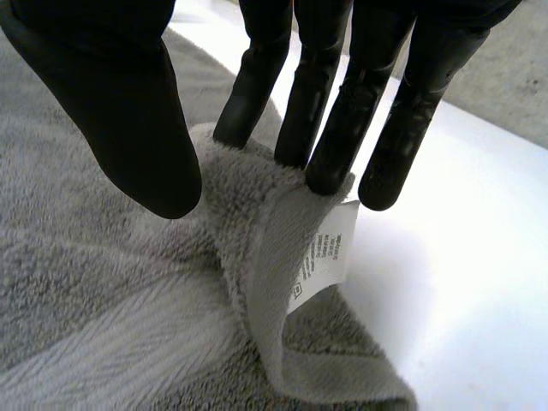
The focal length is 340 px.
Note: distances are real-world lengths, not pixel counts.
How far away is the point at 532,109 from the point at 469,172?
26.6cm

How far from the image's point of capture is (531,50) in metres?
0.497

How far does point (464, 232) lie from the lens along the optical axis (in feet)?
0.854

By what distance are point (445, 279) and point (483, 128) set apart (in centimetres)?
42.0

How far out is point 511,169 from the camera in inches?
16.02

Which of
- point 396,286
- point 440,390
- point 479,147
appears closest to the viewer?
point 440,390

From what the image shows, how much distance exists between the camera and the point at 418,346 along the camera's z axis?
0.542 ft

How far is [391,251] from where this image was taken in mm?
218

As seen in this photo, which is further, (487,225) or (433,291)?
(487,225)

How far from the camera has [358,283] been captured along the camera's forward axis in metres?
0.188

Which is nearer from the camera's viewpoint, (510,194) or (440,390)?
(440,390)

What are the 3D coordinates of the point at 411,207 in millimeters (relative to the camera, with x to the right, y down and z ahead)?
(113, 4, 272)

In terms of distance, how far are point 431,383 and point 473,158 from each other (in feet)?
1.087

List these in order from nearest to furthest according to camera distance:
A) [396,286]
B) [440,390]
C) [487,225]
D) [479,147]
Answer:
[440,390] < [396,286] < [487,225] < [479,147]

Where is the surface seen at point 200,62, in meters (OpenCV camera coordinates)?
(-0.081, -0.162, 0.390)

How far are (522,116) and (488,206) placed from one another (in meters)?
0.328

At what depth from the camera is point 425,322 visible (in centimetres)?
17.9

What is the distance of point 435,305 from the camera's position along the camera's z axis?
0.190 metres

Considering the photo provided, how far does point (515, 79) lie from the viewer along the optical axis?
0.520 metres

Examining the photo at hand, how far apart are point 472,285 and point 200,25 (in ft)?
2.148

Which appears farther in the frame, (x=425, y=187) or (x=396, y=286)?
(x=425, y=187)

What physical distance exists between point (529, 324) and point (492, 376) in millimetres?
57

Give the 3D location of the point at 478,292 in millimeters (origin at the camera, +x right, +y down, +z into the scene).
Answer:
(129, 56, 207)
